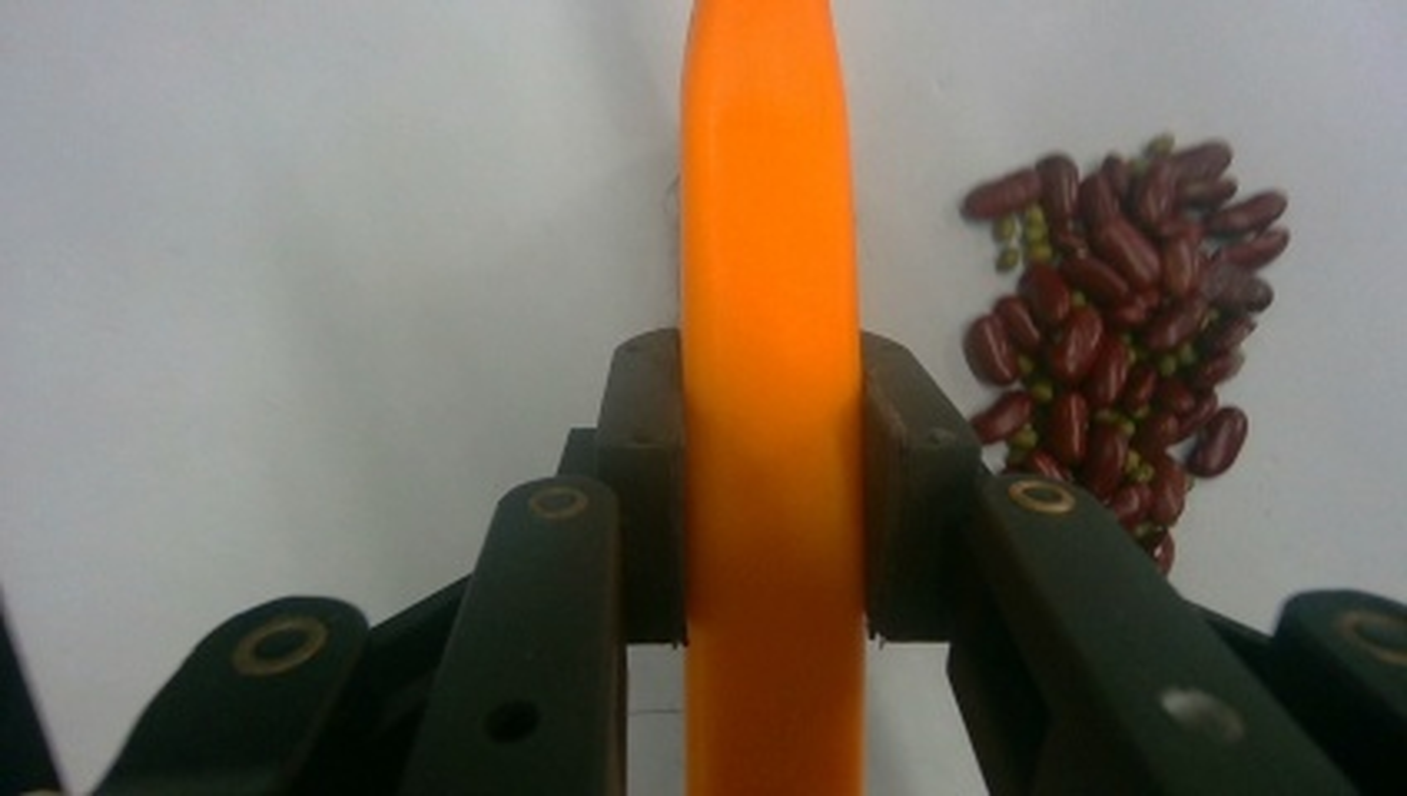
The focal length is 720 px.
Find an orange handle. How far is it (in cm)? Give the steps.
Pixel: (768, 323)
Opposite edges: (686, 399), (858, 396)
Size in the image = √((858 − 686)² + (399 − 396)²) = 172 px
True size ≈ 2.1 cm
Distance = focal length × true size / size in the image = 720 × 2.1 / 172 = 8.8 cm
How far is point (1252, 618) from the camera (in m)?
0.147
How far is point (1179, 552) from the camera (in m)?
0.149
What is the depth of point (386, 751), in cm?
6.3
